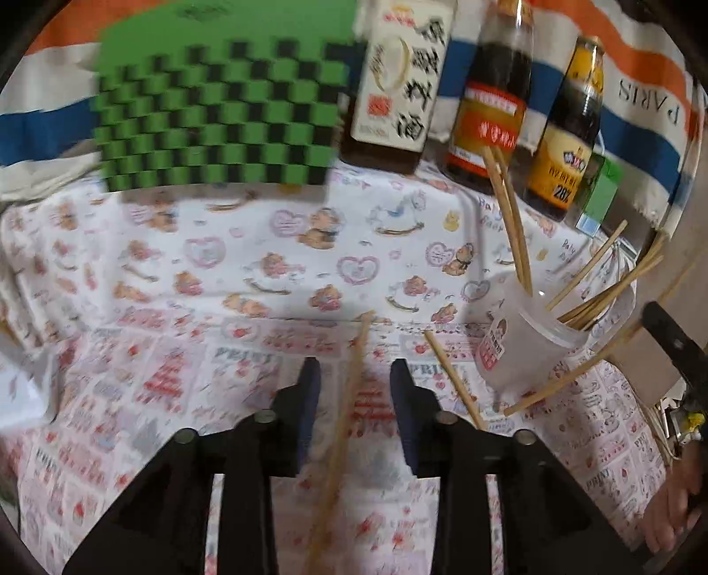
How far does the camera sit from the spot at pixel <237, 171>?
Looks like 14.5 cm.

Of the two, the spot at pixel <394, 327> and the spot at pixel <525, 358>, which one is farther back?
My answer is the spot at pixel <394, 327>.

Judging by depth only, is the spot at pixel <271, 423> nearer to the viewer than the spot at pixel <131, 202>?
Yes.

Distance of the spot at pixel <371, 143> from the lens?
About 19.2 cm from the camera.

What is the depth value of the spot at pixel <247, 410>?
About 18.4 cm from the camera.

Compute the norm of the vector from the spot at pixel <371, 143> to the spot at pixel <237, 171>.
Just about 10.8 cm.

